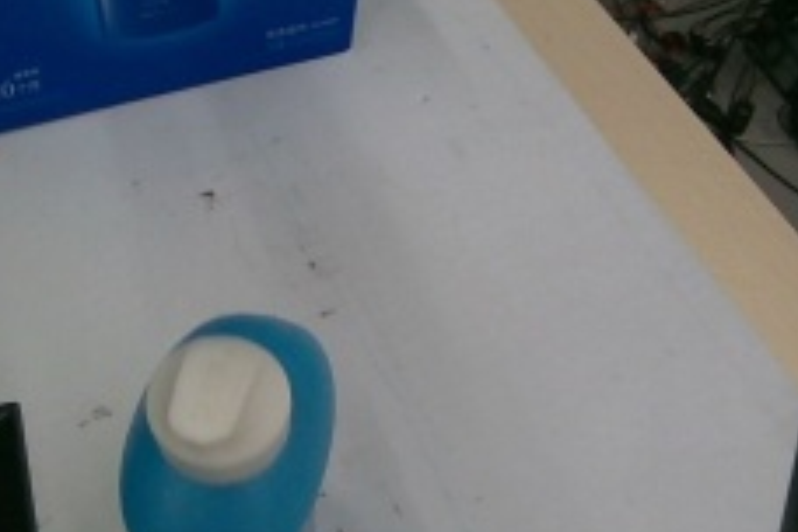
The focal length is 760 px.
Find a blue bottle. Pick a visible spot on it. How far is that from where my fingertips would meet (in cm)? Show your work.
Where the fingertips would meet: pixel (394, 428), depth ~ 11.2 cm
Blue bottle: pixel (236, 414), depth ~ 16.8 cm
Forward = object depth - fingertip depth = 16.8 - 11.2 = 5.6 cm
Right of the fingertips ~ -3.1 cm
Down from the fingertips ~ 0.0 cm
Total distance = sqrt(forward**2 + right**2 + down**2) = sqrt(5.6**2 + (-3.1)**2 + 0.0**2) = 6.4 cm
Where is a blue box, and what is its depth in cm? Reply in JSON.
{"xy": [54, 43], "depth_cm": 41.0}
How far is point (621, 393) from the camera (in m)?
0.394
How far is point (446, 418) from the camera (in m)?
0.382
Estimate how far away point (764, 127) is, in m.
1.459
